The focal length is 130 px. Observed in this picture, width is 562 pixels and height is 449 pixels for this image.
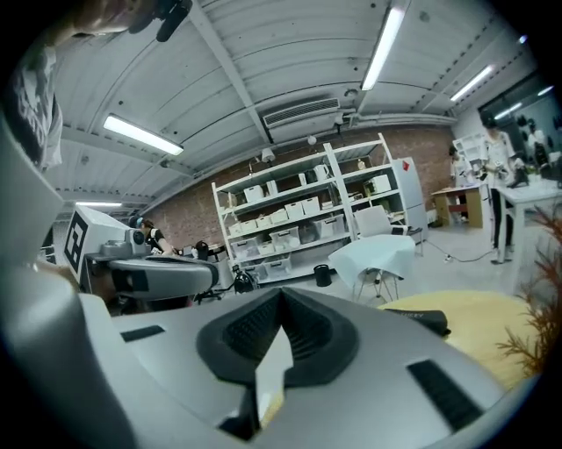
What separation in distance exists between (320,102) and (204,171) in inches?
108.16

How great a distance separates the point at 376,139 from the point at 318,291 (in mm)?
3194

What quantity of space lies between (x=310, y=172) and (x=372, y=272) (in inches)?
67.99

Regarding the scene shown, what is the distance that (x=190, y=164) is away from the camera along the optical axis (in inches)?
103.18

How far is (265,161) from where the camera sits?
81.67 inches

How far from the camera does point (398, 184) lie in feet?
5.358

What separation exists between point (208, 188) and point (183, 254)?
1702mm

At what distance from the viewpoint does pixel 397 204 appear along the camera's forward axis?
69.90 inches

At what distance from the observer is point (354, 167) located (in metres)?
2.323

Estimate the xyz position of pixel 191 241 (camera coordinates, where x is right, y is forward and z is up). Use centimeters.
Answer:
(-221.1, 297.8, -49.6)

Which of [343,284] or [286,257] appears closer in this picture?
[343,284]

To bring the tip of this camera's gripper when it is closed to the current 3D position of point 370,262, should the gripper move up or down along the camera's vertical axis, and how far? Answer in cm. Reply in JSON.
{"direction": "down", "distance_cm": 19.7}

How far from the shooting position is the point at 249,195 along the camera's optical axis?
79.59 inches

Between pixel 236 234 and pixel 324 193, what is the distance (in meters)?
1.806

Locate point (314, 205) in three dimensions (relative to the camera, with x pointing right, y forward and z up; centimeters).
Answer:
(52.7, 193.2, 24.5)

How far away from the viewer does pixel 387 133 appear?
7.039 ft

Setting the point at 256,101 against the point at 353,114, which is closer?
the point at 256,101

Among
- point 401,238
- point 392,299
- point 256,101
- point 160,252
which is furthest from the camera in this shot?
point 256,101

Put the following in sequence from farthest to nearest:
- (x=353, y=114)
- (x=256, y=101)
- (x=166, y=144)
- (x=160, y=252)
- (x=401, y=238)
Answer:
(x=353, y=114) → (x=256, y=101) → (x=166, y=144) → (x=160, y=252) → (x=401, y=238)

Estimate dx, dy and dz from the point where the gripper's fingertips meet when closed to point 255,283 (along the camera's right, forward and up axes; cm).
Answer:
(-37.4, 191.2, -95.0)

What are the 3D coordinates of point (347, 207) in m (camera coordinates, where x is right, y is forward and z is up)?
(0.987, 1.802, 0.214)

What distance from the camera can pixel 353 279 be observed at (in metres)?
0.824

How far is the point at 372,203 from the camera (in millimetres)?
2030

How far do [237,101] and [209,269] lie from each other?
235.4 centimetres

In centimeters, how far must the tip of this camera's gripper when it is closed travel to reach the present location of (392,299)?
157.3

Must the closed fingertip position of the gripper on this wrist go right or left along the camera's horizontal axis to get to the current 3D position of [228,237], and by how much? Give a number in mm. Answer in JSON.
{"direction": "left", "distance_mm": 861}

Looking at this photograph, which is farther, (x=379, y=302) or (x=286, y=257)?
(x=286, y=257)
